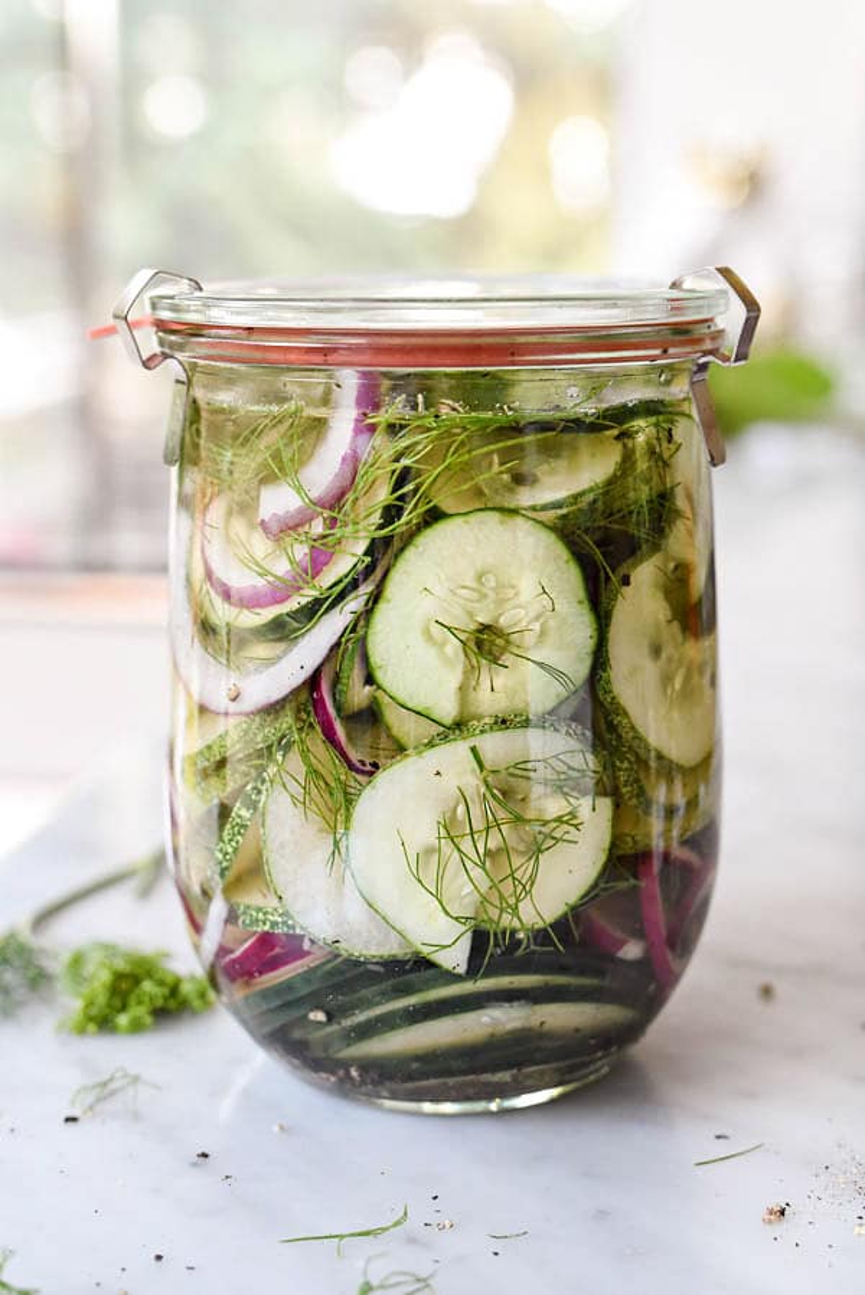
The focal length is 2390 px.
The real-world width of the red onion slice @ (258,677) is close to 4 centimetres.
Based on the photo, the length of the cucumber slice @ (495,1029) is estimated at 6 centimetres.
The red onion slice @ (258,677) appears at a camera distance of 44 centimetres.
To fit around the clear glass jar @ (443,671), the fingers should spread 10 centimetres.
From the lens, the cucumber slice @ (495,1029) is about 45 centimetres away.
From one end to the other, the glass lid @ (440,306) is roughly 11 centimetres.
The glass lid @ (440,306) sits 43 centimetres from the camera.
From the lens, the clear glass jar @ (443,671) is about 42 centimetres away.
